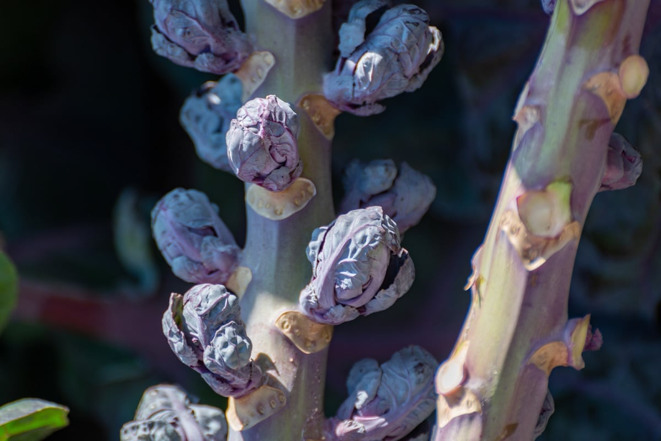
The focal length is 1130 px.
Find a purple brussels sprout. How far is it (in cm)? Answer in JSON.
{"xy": [356, 268], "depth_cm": 32.4}
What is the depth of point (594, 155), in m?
0.320
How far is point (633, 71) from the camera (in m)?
0.311
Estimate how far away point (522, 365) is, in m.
0.329
